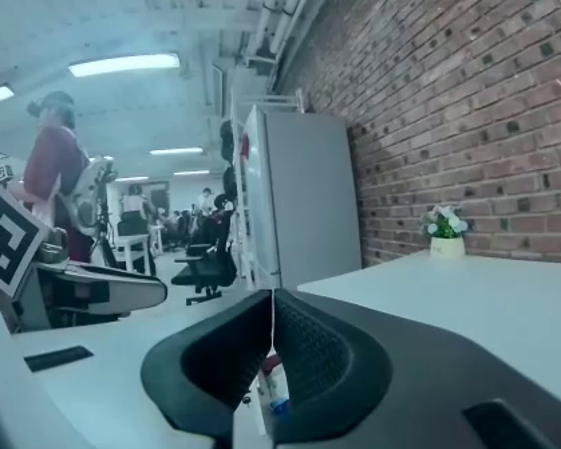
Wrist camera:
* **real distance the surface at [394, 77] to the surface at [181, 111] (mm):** 3289
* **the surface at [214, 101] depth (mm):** 2609
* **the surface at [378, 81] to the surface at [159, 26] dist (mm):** 1915
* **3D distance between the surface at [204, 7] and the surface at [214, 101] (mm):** 1502
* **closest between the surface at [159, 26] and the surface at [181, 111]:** surface at [159, 26]
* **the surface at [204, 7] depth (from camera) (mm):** 1139
